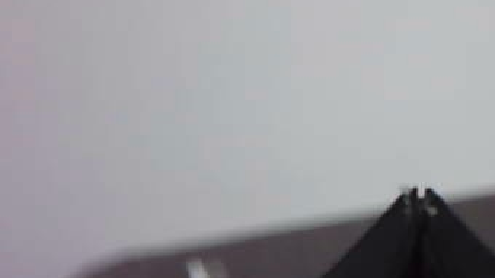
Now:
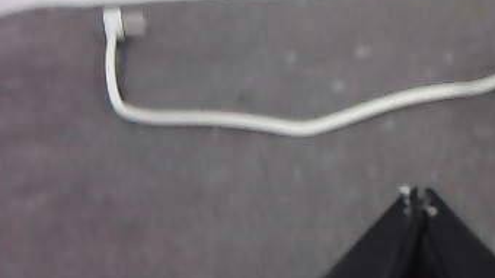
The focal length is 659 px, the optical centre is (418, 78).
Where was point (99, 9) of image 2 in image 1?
[183, 259]
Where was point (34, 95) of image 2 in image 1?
out of view
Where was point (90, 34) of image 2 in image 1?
out of view
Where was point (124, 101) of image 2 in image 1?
out of view
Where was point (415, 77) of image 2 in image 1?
out of view
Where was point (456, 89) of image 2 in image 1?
out of view
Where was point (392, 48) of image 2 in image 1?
out of view
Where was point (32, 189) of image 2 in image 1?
out of view
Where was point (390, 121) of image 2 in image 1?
out of view
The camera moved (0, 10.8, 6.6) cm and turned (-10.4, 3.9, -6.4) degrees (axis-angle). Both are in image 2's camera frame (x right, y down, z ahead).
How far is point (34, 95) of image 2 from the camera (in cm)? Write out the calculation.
In image 1: out of view, so can't triangulate
Depth by eye ≈ 54.2 cm
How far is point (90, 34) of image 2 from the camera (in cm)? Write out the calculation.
In image 1: out of view, so can't triangulate
Depth by eye ≈ 66.7 cm
